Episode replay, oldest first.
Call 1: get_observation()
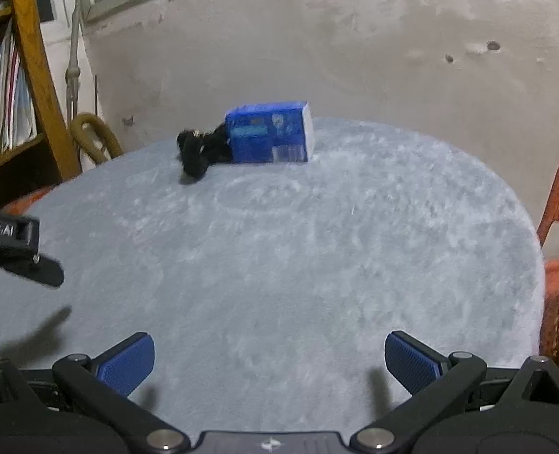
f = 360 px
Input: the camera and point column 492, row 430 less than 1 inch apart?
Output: Nope
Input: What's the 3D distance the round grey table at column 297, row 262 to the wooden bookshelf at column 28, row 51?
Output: About 31.0 inches.
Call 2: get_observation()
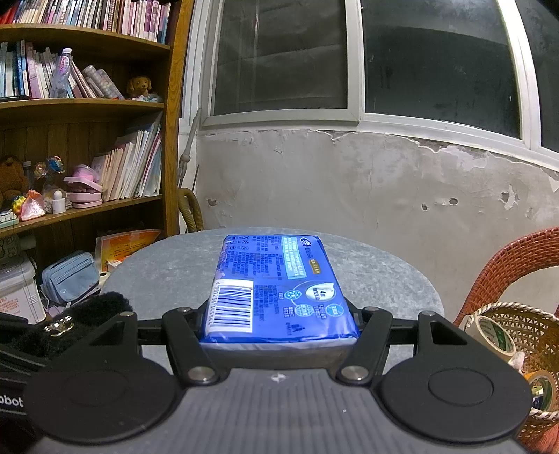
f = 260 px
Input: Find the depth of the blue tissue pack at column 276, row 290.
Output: 4.4 inches or so.
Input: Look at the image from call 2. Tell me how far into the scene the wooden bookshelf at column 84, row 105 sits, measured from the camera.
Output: Around 21.2 inches.
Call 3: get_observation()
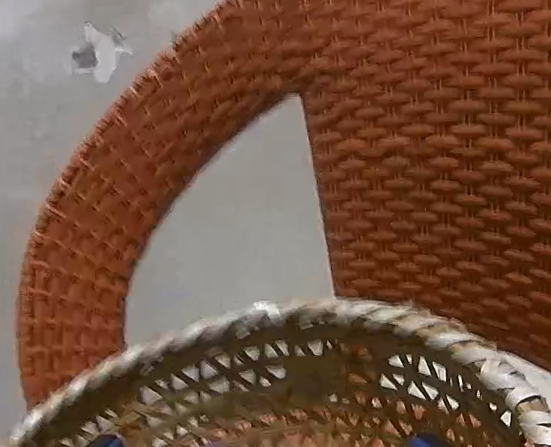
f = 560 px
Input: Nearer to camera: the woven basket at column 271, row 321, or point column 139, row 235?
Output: Closer: the woven basket at column 271, row 321
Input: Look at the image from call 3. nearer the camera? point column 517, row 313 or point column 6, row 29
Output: Point column 517, row 313 is nearer the lens.
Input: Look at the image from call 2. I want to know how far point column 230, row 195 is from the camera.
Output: The depth is 49.6 inches.
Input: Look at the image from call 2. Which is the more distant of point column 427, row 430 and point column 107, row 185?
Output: Probably point column 107, row 185.
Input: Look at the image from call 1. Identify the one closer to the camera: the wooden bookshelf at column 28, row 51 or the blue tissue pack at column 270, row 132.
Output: The blue tissue pack sits closer.
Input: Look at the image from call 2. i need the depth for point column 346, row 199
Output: 39.4 inches.
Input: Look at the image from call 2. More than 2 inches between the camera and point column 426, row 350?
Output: Yep
